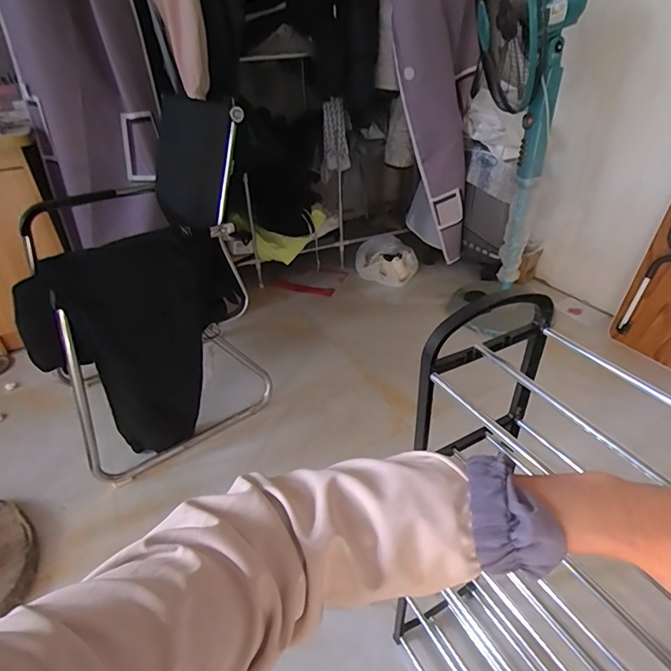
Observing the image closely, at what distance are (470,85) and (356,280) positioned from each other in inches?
35.30

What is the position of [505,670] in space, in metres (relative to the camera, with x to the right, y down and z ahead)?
(0.321, 0.631, 0.831)

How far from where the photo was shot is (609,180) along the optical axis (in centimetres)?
170.6

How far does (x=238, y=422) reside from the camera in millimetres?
1348

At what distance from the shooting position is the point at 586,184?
5.822 ft

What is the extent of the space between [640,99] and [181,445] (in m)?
1.899

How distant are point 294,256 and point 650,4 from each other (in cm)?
148.8

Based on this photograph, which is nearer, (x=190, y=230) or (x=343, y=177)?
(x=190, y=230)

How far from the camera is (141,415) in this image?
1216 mm

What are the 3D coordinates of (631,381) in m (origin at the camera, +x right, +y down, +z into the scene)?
(0.884, 0.138, 1.327)

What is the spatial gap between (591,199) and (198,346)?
5.243 ft

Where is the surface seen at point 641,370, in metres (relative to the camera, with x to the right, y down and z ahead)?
(1.054, 0.121, 1.530)

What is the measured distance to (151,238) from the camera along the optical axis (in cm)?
96.5

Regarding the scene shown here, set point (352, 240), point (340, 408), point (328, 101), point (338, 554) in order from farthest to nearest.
point (352, 240) → point (328, 101) → point (340, 408) → point (338, 554)

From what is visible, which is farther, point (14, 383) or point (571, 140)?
point (571, 140)

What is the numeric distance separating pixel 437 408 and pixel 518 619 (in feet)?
1.763

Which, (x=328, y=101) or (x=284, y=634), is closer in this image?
(x=284, y=634)

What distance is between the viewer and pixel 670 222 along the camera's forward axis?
1431 millimetres

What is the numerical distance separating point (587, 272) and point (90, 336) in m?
1.810

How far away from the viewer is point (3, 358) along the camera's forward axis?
161.0 cm

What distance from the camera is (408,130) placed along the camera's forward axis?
5.856 ft

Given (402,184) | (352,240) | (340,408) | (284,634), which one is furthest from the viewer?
(402,184)

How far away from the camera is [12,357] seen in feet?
5.251
